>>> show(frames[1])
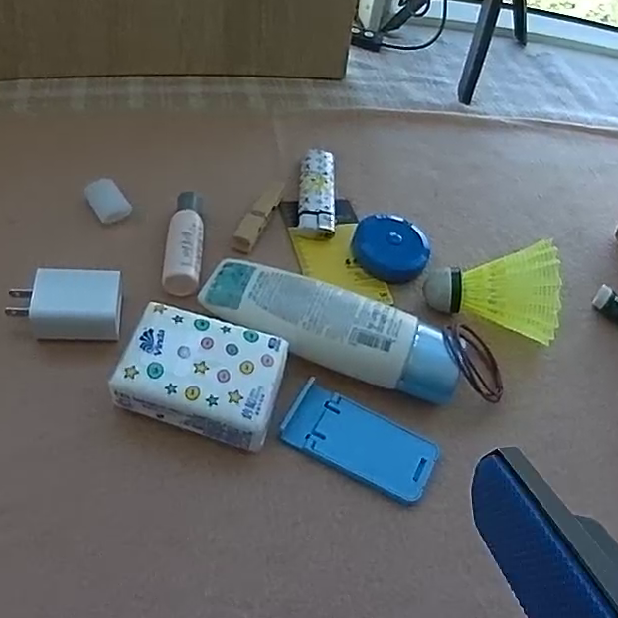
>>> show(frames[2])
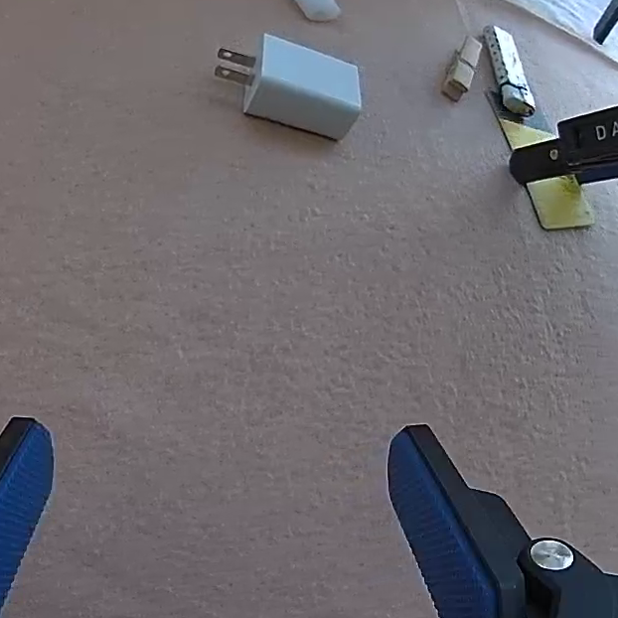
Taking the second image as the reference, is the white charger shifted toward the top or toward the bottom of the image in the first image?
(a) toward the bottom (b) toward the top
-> a
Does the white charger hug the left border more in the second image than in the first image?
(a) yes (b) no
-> b
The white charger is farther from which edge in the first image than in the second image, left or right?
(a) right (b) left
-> a
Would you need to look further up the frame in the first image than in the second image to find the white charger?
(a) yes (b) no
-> b
